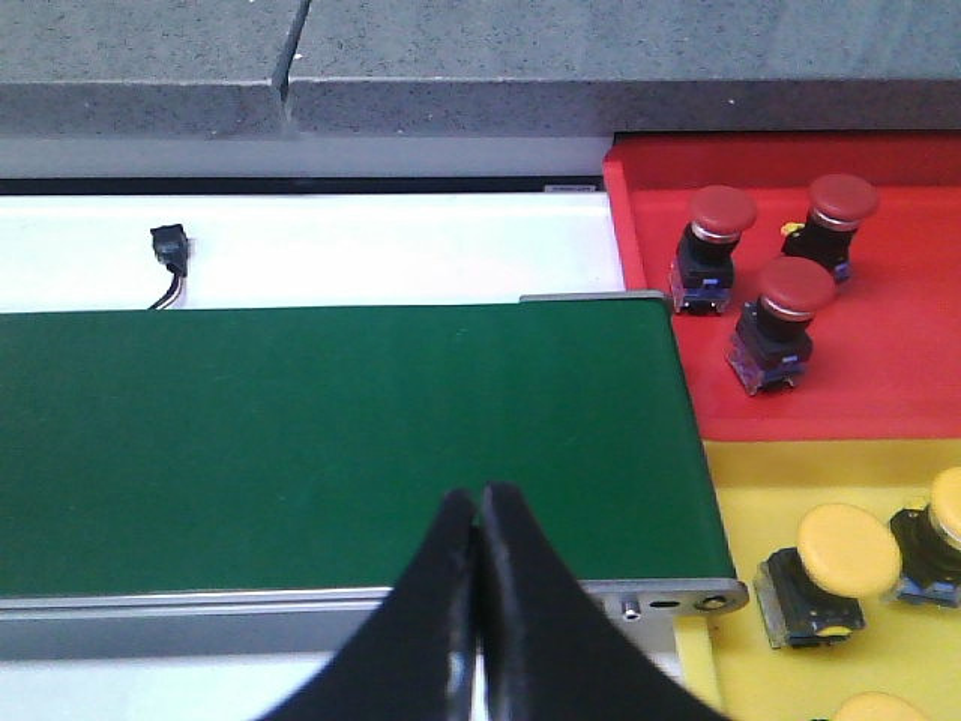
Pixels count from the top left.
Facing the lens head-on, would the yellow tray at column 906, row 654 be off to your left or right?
Left
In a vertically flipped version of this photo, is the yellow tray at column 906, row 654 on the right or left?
Right
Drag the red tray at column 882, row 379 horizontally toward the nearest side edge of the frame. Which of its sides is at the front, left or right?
Right
